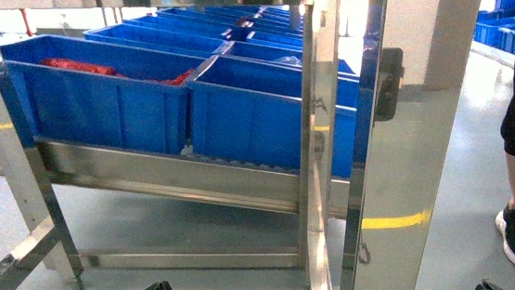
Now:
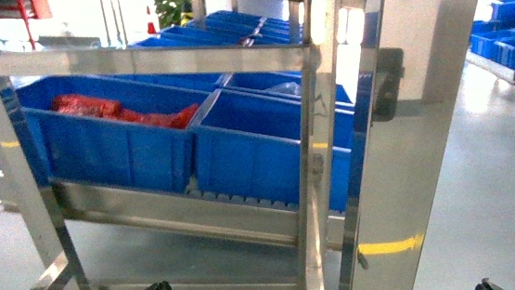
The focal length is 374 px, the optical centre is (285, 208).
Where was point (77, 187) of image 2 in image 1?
[65, 147]
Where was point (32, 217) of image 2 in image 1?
[17, 179]
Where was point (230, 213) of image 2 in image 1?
[228, 176]
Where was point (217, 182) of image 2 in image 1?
[214, 145]
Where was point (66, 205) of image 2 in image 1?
[53, 167]
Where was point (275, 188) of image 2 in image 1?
[275, 151]
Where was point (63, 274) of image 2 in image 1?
[49, 238]
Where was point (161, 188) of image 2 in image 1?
[155, 151]
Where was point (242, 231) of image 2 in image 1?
[240, 197]
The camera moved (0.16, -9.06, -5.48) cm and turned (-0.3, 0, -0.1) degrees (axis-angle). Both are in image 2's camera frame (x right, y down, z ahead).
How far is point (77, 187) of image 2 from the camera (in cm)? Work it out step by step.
Same point in image 1: (65, 147)
Lens distortion: small
Without the rotation = (65, 147) rotated by (0.3, 0, 0.1) degrees = (65, 145)
Parallax in y = 145 - 187 = -42 px
Pixels from centre = 145 - 208 = -63 px
Depth = (focal length * move down - pixels from centre * move ahead) / parallax = (374 * (-9.06) - (-63) * (-5.48)) / (-42) = (-3388.44 - 345.24) / (-42) = -3733.68 / (-42) = 88.9 cm
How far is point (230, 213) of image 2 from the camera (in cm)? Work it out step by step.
Same point in image 1: (228, 176)
Lens distortion: small
Without the rotation = (228, 176) rotated by (0.3, 0, 0.1) degrees = (228, 174)
Parallax in y = 174 - 213 = -39 px
Pixels from centre = 174 - 208 = -34 px
Depth = (focal length * move down - pixels from centre * move ahead) / parallax = (374 * (-9.06) - (-34) * (-5.48)) / (-39) = (-3388.44 - 186.32) / (-39) = -3574.76 / (-39) = 91.7 cm
